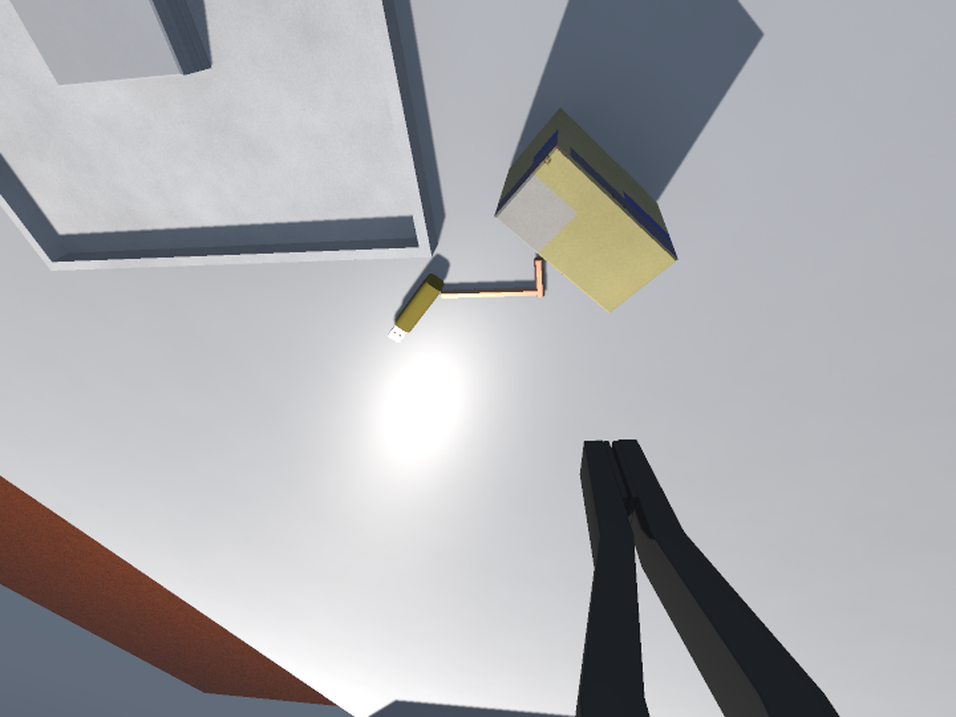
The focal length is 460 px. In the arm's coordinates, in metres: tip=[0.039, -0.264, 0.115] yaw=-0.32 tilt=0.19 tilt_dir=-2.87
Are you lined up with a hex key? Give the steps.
Hex key: pixel (505, 291)
Spot straight below the gripper: (595, 297)
Error right in the picture ≈ -0.042 m
Error up in the picture ≈ -0.033 m
Picture right, in the arm's axes = (cos(yaw), sin(yaw)) = (cos(-0.32), sin(-0.32)) = (0.949, -0.315)
Picture up, in the arm's axes = (-sin(yaw), cos(yaw)) = (0.315, 0.949)
Move = error right × picture right + error up × picture up = -0.042 × (0.949, -0.315) + (-0.033) × (0.315, 0.949) = (-0.050, -0.018) m
Goal = tip + move = (0.039, -0.264) + (-0.050, -0.018) = (-0.011, -0.282) m
Length of the move = √((-0.050)² + (-0.018)²) = 0.053 m
Lined up (within 0.02 m)? 0.053 ≥ 0.02, so no
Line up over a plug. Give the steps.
Plug: pixel (416, 307)
Spot straight below the gripper: (595, 297)
Error right in the picture ≈ -0.092 m
Error up in the picture ≈ -0.041 m
Picture right, in the arm's axes = (cos(yaw), sin(yaw)) = (cos(-0.32), sin(-0.32)) = (0.949, -0.315)
Picture up, in the arm's axes = (-sin(yaw), cos(yaw)) = (0.315, 0.949)
Move = error right × picture right + error up × picture up = -0.092 × (0.949, -0.315) + (-0.041) × (0.315, 0.949) = (-0.100, -0.010) m
Goal = tip + move = (0.039, -0.264) + (-0.100, -0.010) = (-0.061, -0.274) m
Length of the move = √((-0.100)² + (-0.010)²) = 0.100 m
Lined up already (within 0.02 m)? 0.100 ≥ 0.02, so no
